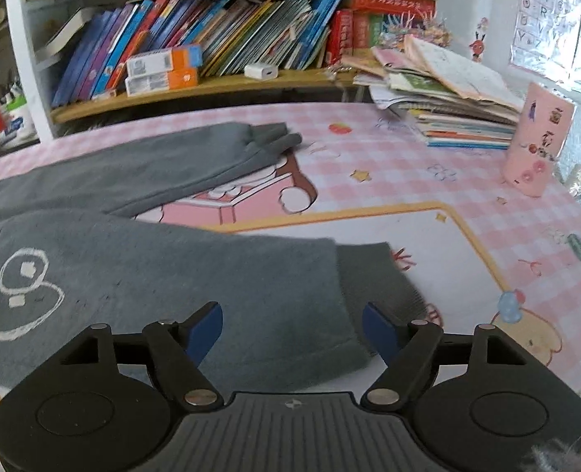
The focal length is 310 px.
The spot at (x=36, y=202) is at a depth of 29.9 cm.
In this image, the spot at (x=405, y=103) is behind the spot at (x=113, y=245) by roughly 19.2 cm.
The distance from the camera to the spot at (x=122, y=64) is 50.3 cm.
